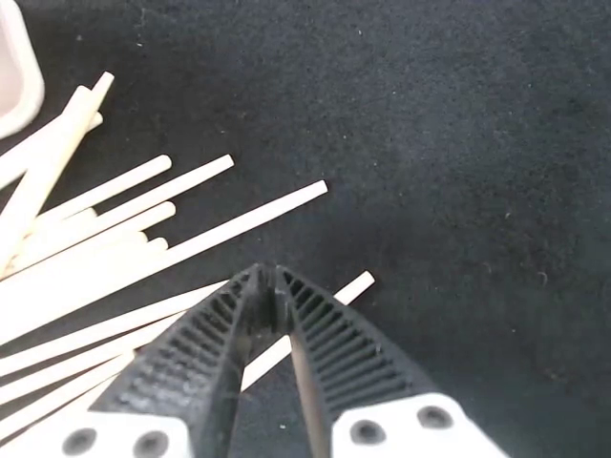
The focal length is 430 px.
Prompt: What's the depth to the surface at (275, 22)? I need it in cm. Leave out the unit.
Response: 17.3

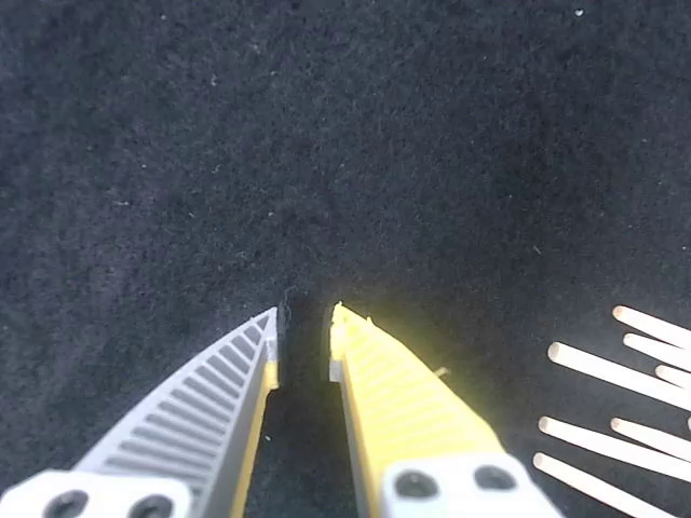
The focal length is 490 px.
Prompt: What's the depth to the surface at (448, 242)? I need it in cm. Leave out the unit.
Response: 13.5

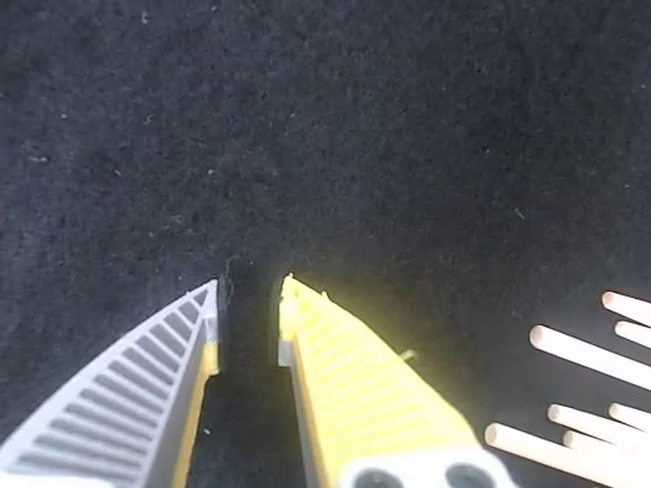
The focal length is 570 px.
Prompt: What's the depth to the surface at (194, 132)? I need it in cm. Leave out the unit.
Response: 12.6

